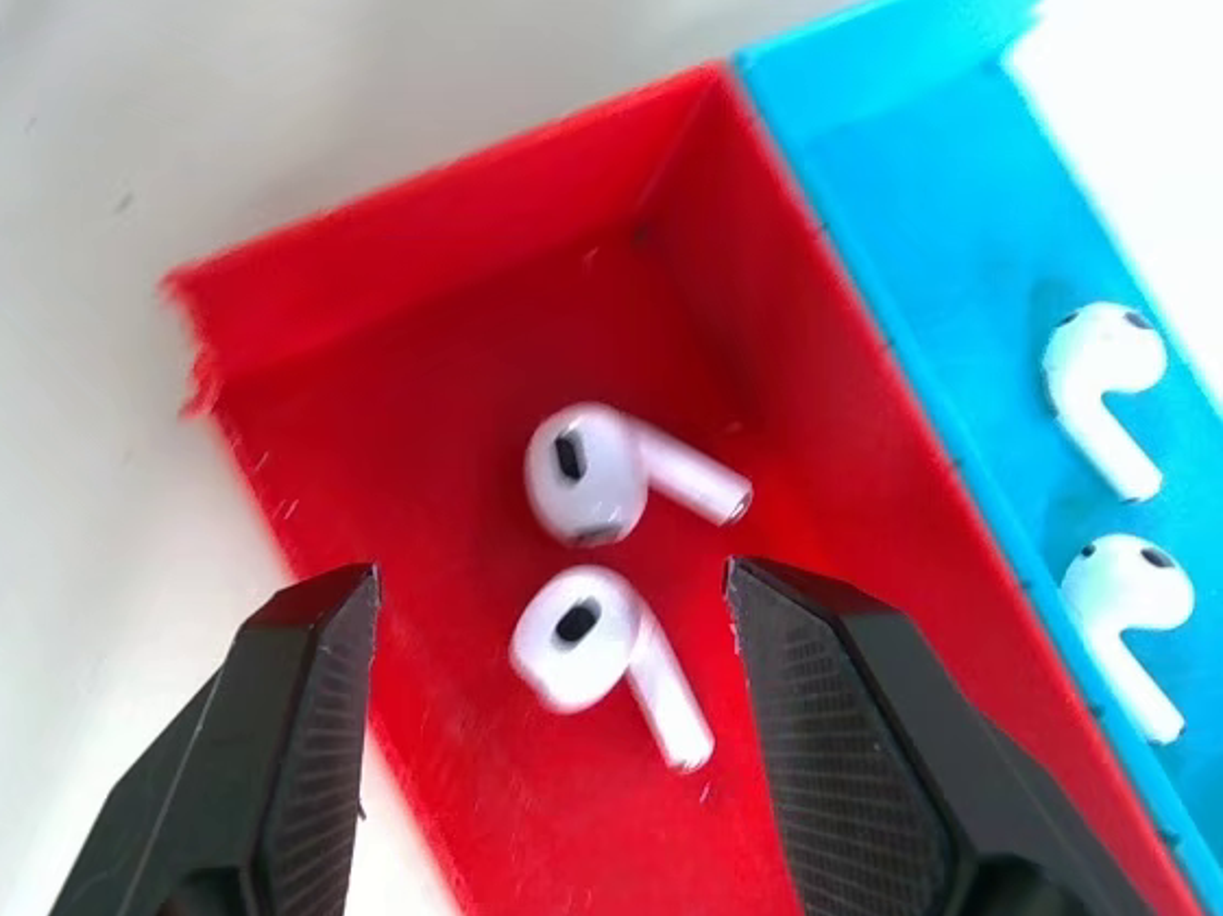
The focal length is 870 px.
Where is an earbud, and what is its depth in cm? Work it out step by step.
Position in the image: (585, 633)
Edges: (542, 591), (692, 769)
Apparent span = sqrt((692 - 542)^2 + (769 - 591)^2) = 233 px
Actual span: about 3.4 cm
Depth = focal length * actual span / apparent span = 870 * 3.4 / 233 = 12.7 cm
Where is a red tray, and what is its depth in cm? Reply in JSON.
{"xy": [628, 258], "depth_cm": 14.0}
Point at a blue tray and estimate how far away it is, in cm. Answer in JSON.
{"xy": [964, 225], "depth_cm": 15.3}
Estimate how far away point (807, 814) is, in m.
0.082
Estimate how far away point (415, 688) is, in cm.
12.4
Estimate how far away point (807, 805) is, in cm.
8.2
